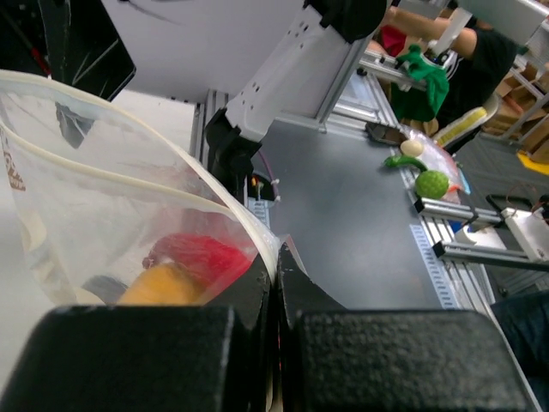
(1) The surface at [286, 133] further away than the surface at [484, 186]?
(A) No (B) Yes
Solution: (A)
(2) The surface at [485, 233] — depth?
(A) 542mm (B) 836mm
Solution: (B)
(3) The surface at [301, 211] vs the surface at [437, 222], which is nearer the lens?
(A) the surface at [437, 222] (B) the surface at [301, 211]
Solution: (B)
